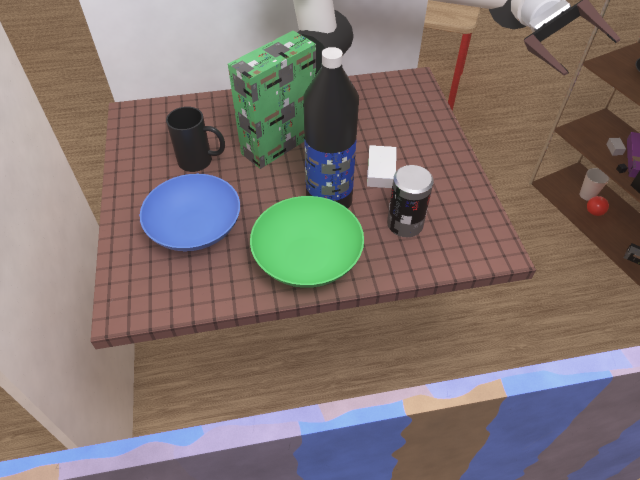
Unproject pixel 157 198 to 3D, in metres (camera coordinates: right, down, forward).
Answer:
(-0.296, -0.076, 1.012)

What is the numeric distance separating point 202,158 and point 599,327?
4.598ft

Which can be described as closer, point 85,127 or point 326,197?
point 326,197

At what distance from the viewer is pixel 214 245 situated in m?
0.984

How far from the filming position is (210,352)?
1.733 m

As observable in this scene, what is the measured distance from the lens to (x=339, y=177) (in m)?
0.954

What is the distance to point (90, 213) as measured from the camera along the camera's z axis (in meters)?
1.479

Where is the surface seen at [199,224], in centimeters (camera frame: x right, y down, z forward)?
(-21.9, -2.8, 100.9)

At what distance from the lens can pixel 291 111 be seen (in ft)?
3.501

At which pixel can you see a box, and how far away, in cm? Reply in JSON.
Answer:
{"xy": [381, 166], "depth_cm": 107.1}

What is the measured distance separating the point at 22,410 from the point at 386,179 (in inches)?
50.94

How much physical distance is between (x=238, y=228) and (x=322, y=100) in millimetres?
296

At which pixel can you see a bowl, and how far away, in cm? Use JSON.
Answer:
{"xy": [190, 212], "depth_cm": 102.7}

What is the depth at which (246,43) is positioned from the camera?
4.248 ft

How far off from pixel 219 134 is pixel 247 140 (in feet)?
0.184

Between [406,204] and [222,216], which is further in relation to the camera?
[222,216]

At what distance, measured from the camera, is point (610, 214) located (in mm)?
2082

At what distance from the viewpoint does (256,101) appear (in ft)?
3.221
